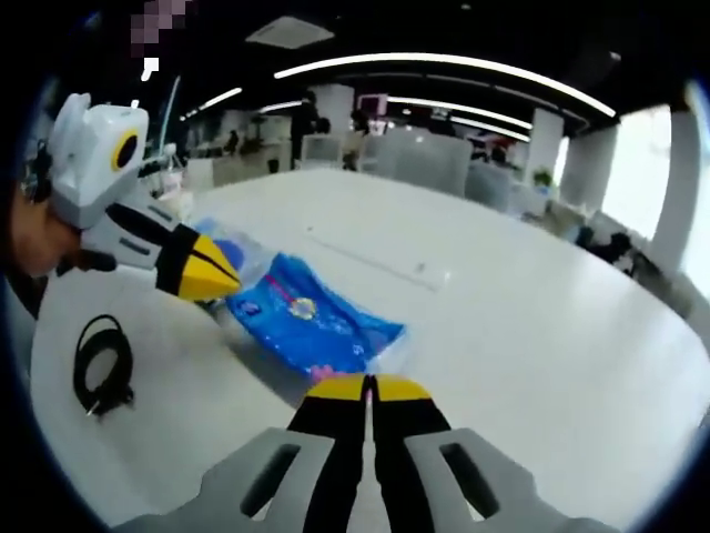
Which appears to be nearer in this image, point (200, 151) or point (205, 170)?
point (205, 170)

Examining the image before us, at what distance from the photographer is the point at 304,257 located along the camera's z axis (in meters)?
0.316

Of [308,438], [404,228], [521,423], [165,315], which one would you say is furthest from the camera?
[404,228]

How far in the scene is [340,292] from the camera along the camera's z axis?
0.259 m

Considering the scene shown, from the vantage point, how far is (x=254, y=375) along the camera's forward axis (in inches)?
6.22

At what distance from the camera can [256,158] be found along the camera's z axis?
428.9 centimetres

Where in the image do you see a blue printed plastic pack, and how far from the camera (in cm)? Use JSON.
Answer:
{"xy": [308, 324], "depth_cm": 16.9}

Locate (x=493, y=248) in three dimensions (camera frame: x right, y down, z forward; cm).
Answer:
(25.4, -4.4, 41.9)

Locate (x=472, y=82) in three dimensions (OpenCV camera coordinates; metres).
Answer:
(2.177, -3.832, 3.289)

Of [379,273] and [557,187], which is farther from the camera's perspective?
[557,187]

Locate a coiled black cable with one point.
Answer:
(97, 362)

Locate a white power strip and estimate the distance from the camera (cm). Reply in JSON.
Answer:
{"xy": [375, 258], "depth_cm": 33.4}

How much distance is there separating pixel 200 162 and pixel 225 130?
3.757 m

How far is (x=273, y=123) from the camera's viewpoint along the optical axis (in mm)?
4332

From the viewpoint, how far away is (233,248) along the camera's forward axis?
28.9cm

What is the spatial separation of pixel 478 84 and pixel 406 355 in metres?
5.471

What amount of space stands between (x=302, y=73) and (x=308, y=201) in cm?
570.2

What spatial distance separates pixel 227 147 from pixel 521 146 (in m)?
6.459

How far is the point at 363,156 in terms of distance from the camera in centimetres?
254.6

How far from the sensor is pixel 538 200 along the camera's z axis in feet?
11.869
